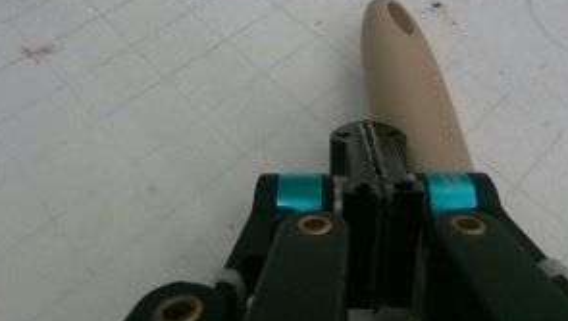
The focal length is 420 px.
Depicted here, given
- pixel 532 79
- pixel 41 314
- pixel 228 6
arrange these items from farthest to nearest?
1. pixel 228 6
2. pixel 532 79
3. pixel 41 314

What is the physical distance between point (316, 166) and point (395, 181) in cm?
4.7

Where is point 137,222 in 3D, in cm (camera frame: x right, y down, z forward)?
(-3.8, 1.6, 11.3)

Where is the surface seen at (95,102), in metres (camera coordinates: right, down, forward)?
(-0.057, -0.018, 0.132)

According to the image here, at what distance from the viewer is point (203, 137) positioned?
124mm

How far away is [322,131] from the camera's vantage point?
12.2 cm

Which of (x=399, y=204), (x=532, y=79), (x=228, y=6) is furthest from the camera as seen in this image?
(x=228, y=6)

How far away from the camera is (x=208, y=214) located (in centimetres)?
11.2

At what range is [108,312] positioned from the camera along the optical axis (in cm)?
10.2

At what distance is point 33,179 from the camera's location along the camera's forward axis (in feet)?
0.395

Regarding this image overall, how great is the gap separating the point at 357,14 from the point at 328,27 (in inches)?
0.49

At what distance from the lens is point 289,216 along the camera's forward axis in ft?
0.224

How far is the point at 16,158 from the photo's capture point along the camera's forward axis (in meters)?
0.124

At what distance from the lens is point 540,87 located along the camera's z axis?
0.125 meters

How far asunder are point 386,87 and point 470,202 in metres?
0.037

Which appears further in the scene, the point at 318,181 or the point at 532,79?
the point at 532,79

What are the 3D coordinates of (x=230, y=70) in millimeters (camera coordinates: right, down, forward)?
(-17, -29, 135)

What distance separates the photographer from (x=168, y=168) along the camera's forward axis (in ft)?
0.392

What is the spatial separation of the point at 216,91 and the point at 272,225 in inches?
2.76

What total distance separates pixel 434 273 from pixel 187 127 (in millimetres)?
85

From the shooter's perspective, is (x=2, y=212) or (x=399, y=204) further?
(x=2, y=212)

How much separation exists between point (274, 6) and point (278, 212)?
0.098 m

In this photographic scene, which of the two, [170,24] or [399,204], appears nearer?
[399,204]
